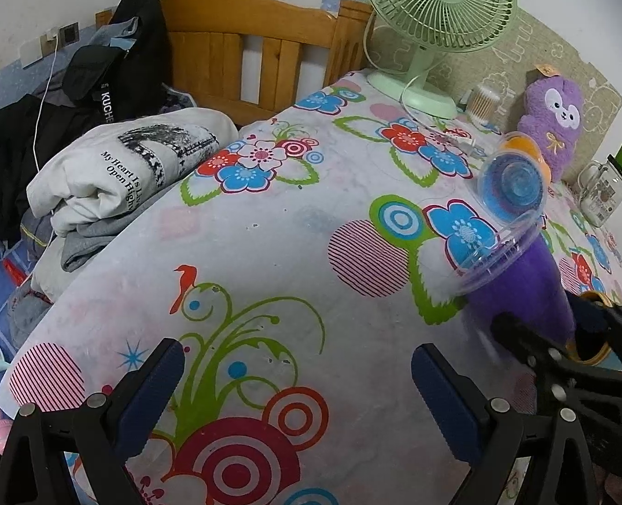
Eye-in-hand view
The camera's distance to the spot at pixel (512, 196) comes out to twenty-five centimetres.
Looking through the camera, the spot at pixel (300, 304) is about fifteen centimetres away.
From the viewpoint of this photo, the spot at pixel (126, 208) is twenty-nine centimetres away.
In the real scene, the spot at pixel (169, 449) and the spot at pixel (300, 304) are separated by ten centimetres, point to point.
The spot at pixel (124, 286) appears at a camera distance of fourteen centimetres.
In terms of distance to the camera, between the spot at pixel (169, 449) and the spot at pixel (294, 89) the larger belongs to the spot at pixel (294, 89).
The spot at pixel (188, 442) sits ten centimetres from the camera.
The Euclidean distance from the spot at pixel (512, 196) to the spot at pixel (294, 89) measures fifty-four centimetres.
